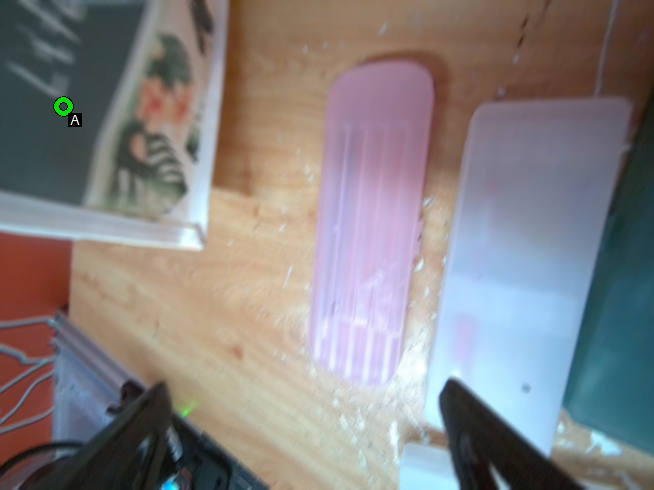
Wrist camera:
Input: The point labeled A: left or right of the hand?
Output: Left
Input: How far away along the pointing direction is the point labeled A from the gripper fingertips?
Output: About 0.100 metres
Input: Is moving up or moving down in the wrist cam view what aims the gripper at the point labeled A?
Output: Up
